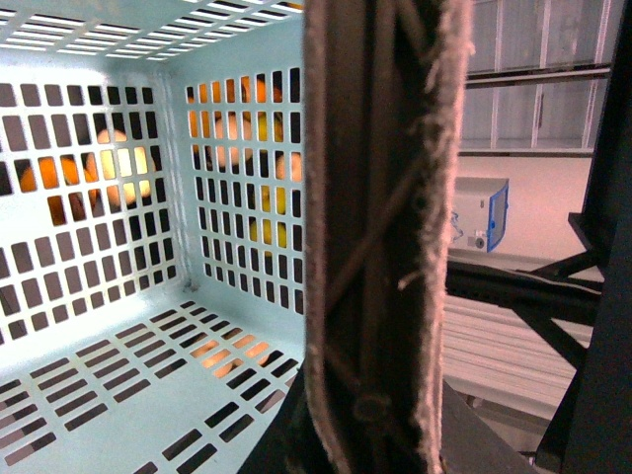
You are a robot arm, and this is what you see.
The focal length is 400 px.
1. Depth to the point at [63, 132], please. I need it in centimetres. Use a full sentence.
Measured from the camera, the point at [63, 132] is 27.0 centimetres away.
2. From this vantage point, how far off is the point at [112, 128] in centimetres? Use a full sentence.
The photo places the point at [112, 128] at a depth of 29.1 centimetres.
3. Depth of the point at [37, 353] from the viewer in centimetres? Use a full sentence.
Measured from the camera, the point at [37, 353] is 28.6 centimetres away.
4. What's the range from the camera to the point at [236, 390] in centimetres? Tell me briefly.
The point at [236, 390] sits 26.9 centimetres from the camera.
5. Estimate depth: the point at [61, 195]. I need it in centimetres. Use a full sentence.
The camera's distance to the point at [61, 195] comes out to 27.6 centimetres.
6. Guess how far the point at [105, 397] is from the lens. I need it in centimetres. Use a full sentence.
The point at [105, 397] appears at a camera distance of 26.5 centimetres.
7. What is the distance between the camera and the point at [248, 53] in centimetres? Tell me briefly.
The point at [248, 53] sits 23.6 centimetres from the camera.
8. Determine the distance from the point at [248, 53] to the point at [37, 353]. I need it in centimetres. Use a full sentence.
Measured point to point, the point at [248, 53] and the point at [37, 353] are 25.9 centimetres apart.
